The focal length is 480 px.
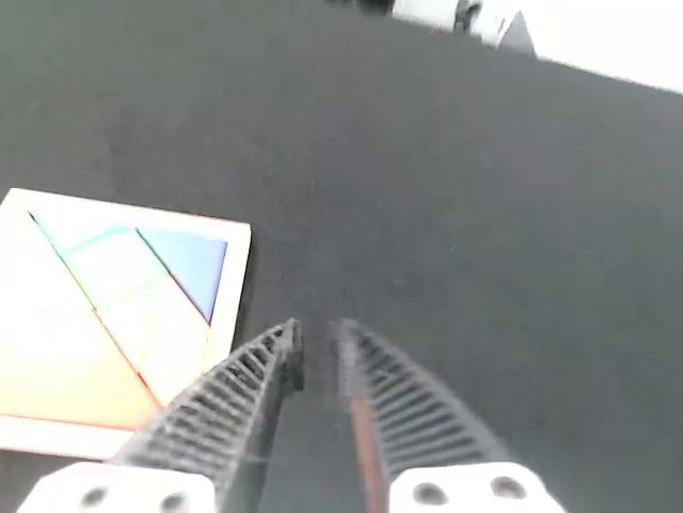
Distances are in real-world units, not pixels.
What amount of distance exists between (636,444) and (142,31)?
0.374 meters

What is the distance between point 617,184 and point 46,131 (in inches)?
13.91

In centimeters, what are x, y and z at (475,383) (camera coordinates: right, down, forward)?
(6.7, 6.5, 23.5)

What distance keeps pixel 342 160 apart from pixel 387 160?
0.096 feet

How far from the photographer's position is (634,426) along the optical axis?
239mm

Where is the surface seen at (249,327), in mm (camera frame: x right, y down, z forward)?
(-41, 37, 229)

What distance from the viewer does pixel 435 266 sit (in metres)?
0.265

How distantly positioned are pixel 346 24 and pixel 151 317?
263 millimetres

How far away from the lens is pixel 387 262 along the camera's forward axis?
0.857 feet

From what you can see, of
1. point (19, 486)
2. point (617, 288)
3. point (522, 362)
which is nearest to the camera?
point (19, 486)

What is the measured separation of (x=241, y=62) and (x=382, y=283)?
18.2 centimetres

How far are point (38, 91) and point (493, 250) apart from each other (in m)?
0.278

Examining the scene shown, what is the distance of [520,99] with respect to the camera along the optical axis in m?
0.356

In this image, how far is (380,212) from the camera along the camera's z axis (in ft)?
0.911

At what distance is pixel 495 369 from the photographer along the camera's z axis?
240mm

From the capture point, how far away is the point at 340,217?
0.271 meters

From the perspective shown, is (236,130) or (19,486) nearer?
(19,486)

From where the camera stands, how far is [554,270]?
279 mm

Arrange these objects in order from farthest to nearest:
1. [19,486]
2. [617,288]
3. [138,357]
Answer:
[617,288] > [138,357] > [19,486]

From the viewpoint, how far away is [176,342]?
21.9cm

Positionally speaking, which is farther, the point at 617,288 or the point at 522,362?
the point at 617,288

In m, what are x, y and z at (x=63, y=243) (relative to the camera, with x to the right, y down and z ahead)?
(-0.130, -0.003, 0.233)

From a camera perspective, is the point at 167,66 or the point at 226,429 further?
the point at 167,66
